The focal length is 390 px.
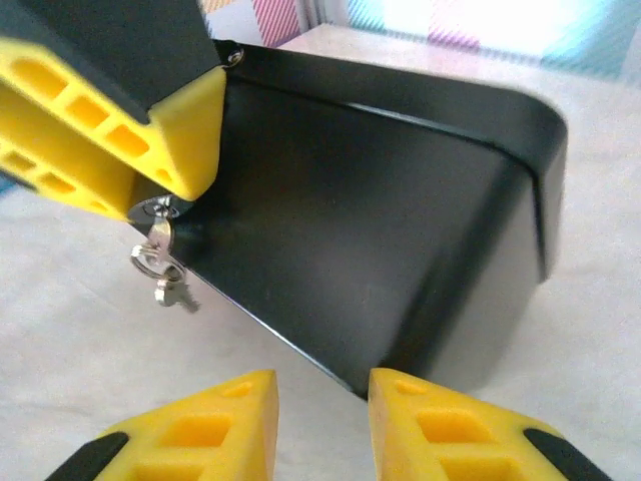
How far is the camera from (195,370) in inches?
11.09

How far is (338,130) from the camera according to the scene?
121 millimetres

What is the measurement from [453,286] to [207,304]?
25.6cm

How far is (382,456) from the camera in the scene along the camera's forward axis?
78 millimetres

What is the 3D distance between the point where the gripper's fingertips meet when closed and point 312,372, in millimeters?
179

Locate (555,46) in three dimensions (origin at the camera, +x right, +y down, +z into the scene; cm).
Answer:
(28.6, -23.4, 46.6)

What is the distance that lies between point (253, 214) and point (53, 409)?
10.40 inches

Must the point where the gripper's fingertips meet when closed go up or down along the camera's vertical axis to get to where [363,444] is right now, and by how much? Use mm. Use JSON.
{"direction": "down", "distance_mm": 83}

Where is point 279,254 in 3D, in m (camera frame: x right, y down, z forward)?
(-0.011, 0.004, 0.118)

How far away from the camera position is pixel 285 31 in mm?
739

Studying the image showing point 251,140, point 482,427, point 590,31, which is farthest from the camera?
point 590,31

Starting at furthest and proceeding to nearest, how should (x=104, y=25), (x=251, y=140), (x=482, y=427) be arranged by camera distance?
(x=251, y=140)
(x=104, y=25)
(x=482, y=427)

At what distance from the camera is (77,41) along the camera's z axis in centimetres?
8.3

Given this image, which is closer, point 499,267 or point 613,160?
point 499,267

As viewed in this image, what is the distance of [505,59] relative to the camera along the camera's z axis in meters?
0.502

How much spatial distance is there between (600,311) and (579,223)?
80mm

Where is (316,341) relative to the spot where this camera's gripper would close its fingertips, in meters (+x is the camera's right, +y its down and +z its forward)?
(-0.001, -0.008, 0.013)

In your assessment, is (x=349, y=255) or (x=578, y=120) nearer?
(x=349, y=255)

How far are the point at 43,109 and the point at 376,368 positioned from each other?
127 mm

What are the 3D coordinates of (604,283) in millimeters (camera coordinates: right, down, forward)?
(197, 28, 266)

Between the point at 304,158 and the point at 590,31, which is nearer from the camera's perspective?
the point at 304,158

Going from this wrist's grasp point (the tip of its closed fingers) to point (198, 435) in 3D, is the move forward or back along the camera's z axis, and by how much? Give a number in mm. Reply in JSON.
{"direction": "back", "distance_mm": 21}

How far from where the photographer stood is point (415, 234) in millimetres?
102

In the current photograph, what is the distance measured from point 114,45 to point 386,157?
0.237 feet

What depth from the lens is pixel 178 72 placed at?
0.341 ft

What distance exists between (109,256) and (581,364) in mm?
397

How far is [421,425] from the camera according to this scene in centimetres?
6.9
